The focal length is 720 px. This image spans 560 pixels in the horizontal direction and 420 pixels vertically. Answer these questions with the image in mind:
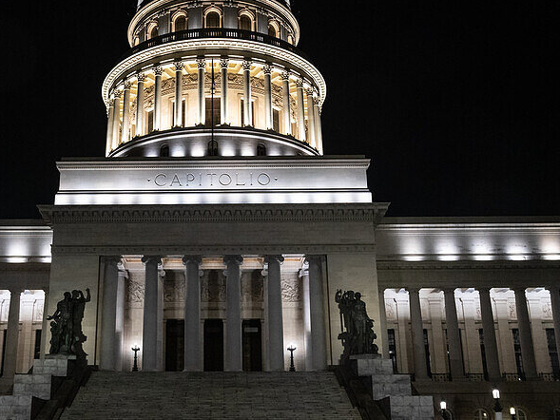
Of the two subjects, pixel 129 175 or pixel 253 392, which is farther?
pixel 129 175

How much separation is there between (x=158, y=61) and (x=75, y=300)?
103 feet

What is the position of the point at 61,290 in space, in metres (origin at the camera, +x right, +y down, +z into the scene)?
(-13.39, 4.92, 42.94)

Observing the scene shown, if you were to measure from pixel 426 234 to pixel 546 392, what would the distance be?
12.6 metres

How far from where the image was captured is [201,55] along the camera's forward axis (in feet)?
190

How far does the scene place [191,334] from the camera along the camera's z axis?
42.8 meters

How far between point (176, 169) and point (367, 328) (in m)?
19.3

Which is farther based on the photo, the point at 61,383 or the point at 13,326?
the point at 13,326

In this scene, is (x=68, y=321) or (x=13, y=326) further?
(x=13, y=326)

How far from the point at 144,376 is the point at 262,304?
16.1 meters

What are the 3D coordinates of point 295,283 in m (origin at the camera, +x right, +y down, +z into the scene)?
(0.97, 4.96, 48.94)

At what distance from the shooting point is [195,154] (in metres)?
54.2

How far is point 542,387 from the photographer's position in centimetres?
4829

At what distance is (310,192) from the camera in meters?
46.2

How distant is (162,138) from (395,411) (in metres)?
34.0

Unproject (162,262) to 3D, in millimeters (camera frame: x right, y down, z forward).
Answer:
(-7569, 3377, 45609)

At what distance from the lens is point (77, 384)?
30.9 metres

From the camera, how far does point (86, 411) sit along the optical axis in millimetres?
28431

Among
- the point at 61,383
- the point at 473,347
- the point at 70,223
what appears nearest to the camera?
the point at 61,383

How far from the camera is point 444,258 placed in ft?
169

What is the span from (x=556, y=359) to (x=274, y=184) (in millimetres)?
24414

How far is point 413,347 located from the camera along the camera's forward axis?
5130 centimetres

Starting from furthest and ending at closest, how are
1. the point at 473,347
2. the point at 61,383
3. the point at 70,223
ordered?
the point at 473,347 > the point at 70,223 > the point at 61,383
